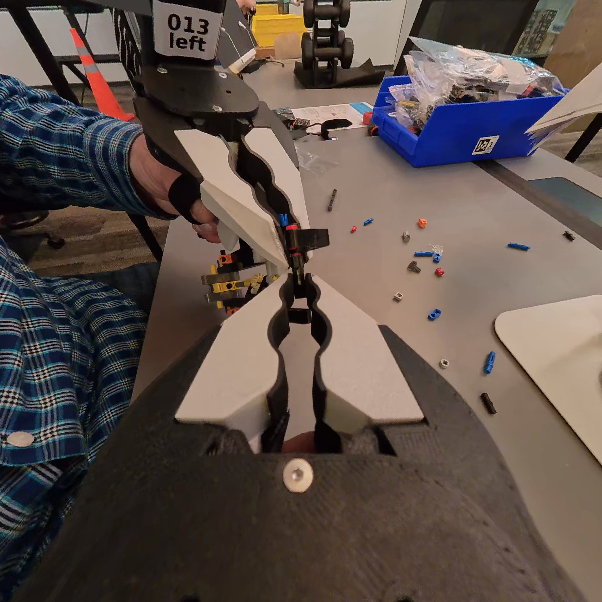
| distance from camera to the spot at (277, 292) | 0.114 m |
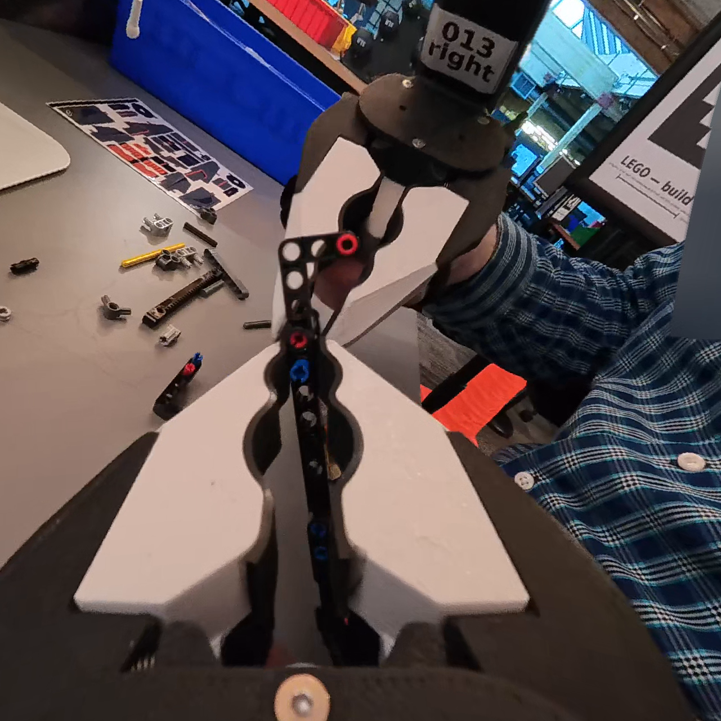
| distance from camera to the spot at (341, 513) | 0.074 m |
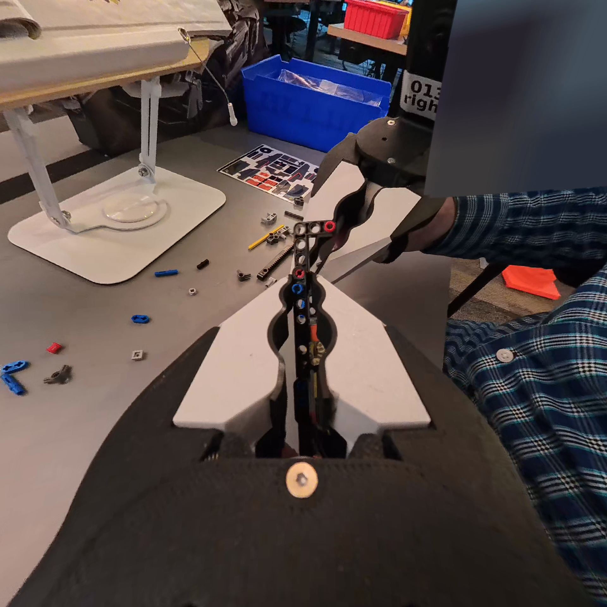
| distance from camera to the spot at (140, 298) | 0.273 m |
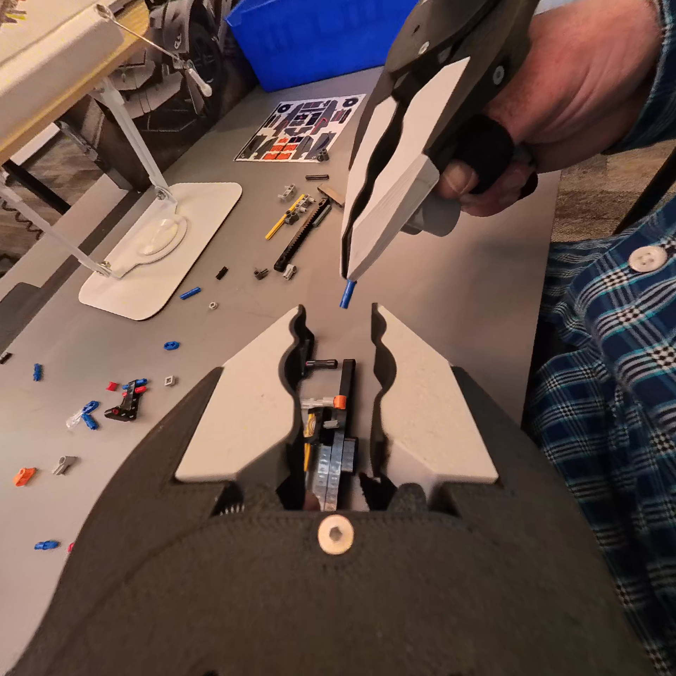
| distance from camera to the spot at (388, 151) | 0.155 m |
